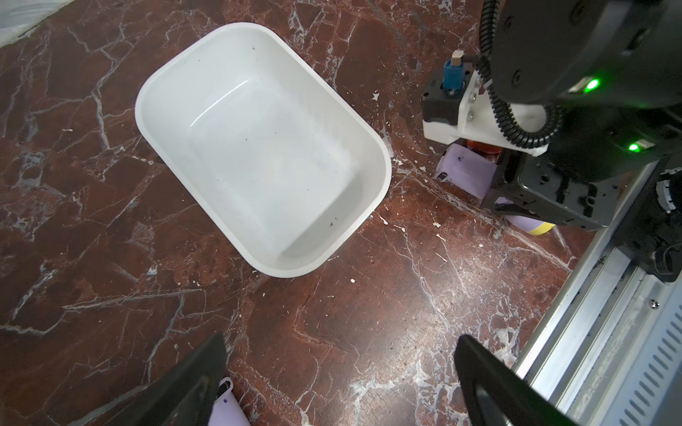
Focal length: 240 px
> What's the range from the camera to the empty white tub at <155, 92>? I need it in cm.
~24.4cm.
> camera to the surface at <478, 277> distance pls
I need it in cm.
~27.3cm.
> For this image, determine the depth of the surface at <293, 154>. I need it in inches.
~11.6in.
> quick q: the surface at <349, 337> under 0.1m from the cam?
No.
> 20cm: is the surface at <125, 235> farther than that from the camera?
Yes.
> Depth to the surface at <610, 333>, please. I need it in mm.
~263mm.
